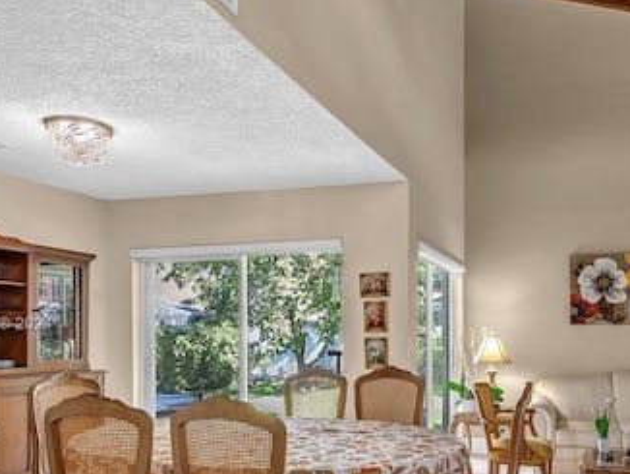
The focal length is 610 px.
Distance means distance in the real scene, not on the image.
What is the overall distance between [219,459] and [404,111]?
120 inches

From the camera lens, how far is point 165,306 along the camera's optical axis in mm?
5467

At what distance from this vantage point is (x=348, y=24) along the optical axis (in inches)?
138

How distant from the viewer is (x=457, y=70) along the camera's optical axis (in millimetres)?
6274

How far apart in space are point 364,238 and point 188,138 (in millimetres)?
1413

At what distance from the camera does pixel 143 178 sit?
187 inches

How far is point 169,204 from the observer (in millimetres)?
5330

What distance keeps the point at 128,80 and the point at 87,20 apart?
53cm

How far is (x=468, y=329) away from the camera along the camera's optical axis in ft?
20.2

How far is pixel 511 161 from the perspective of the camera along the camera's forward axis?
6.27 metres

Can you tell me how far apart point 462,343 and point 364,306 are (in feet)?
6.68

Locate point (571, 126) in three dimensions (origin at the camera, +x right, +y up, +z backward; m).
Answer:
(2.62, 1.12, -6.08)

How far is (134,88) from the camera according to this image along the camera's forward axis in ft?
10.1

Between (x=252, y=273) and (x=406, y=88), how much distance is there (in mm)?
1915

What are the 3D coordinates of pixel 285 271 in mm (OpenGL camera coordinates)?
(-217, -301, -5067)

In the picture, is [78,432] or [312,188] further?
[312,188]

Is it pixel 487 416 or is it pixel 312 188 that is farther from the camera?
pixel 312 188

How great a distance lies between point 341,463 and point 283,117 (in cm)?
182

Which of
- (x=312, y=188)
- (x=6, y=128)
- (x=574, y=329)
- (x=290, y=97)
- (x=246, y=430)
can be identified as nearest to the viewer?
(x=246, y=430)

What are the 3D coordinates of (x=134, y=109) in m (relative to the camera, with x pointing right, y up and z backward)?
(-0.86, 0.60, -3.36)

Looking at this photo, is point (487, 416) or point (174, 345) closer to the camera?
point (487, 416)

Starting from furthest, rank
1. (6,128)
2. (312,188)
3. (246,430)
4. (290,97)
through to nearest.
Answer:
(312,188) → (6,128) → (290,97) → (246,430)

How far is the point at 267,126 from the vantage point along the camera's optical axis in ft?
11.4
